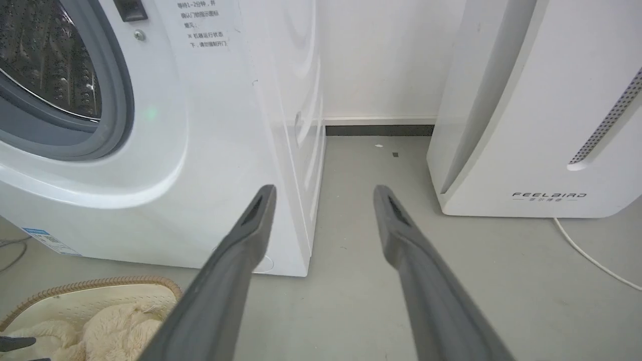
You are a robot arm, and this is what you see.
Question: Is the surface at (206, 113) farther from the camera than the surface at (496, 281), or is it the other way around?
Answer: the surface at (496, 281)

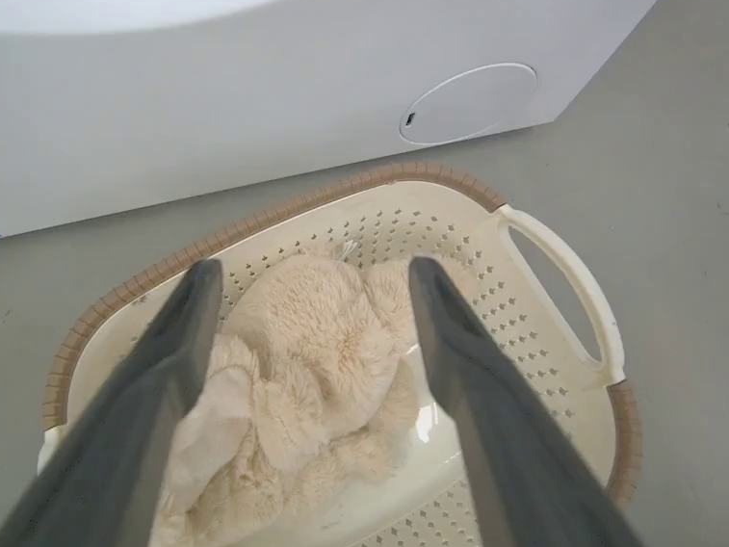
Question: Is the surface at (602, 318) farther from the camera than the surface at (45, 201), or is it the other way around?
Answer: the surface at (45, 201)

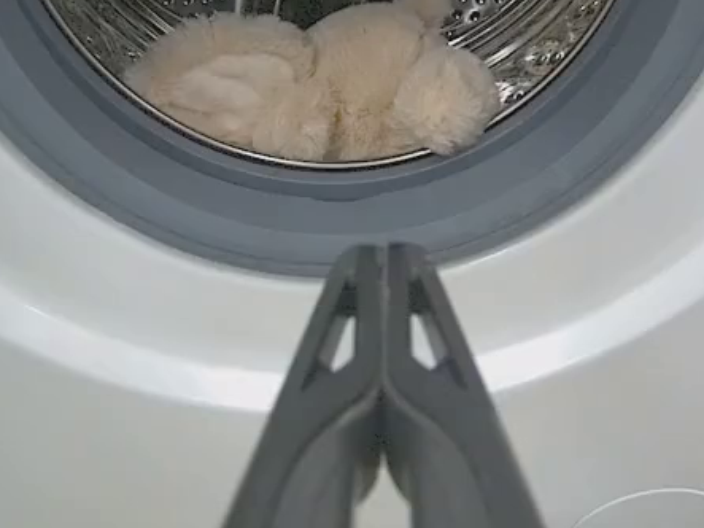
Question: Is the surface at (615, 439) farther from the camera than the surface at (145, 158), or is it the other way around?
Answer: the surface at (615, 439)

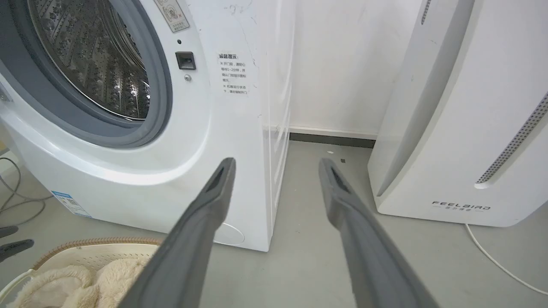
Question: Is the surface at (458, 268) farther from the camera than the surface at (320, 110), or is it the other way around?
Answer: the surface at (320, 110)

